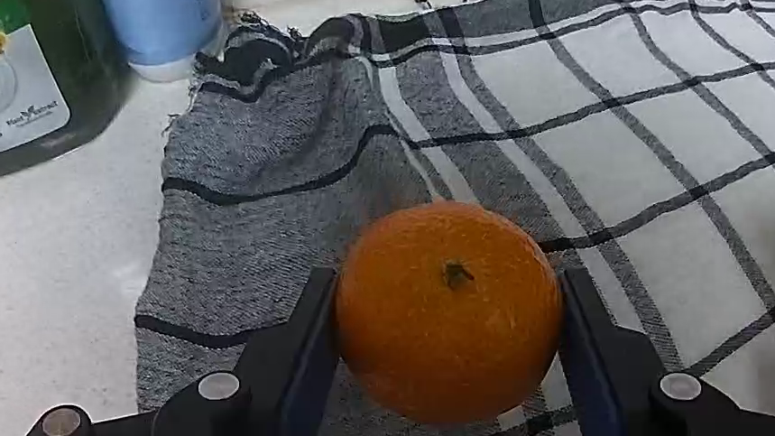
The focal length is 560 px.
Does the large orange at pixel (447, 302) miss out on being the less distant of it and the green dish soap bottle at pixel (1, 54) from the lens?
1) no
2) yes
1
To move the large orange at pixel (447, 302) onto the spot of the green dish soap bottle at pixel (1, 54) by the shortest path, which way does it go in the image, right or left?
1) left
2) right
1
If the green dish soap bottle at pixel (1, 54) and the large orange at pixel (447, 302) were packed in a box in reverse order from how the photo shows them, which side would the green dish soap bottle at pixel (1, 54) be on, right or left?
1) right
2) left
1
Would the green dish soap bottle at pixel (1, 54) need a longer hook than the large orange at pixel (447, 302) to pull it in to the camera?
1) no
2) yes
2
